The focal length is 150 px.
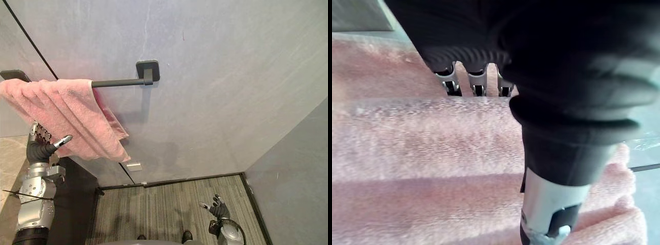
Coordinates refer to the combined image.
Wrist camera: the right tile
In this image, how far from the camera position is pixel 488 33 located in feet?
0.209

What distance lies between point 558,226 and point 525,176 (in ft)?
0.088

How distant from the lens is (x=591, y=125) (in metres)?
0.054

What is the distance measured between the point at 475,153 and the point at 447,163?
0.95 inches

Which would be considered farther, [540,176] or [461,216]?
[461,216]

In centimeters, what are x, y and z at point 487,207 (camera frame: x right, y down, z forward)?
(-1.1, 6.8, 13.1)

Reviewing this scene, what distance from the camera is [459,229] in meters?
0.121

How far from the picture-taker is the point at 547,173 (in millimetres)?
66

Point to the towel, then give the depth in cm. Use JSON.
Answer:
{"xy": [419, 153], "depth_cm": 12.3}

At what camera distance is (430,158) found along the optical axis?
124 millimetres

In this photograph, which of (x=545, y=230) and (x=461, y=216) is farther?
(x=461, y=216)

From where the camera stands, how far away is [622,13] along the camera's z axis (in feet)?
0.130

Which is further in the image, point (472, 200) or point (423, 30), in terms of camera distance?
point (472, 200)

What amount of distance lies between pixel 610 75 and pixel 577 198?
5.2 cm

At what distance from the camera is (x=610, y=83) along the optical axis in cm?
4.9

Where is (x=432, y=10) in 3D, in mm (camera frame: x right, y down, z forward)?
(-25, -43, 56)

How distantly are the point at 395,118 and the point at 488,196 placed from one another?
99 mm

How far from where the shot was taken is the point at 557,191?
67mm
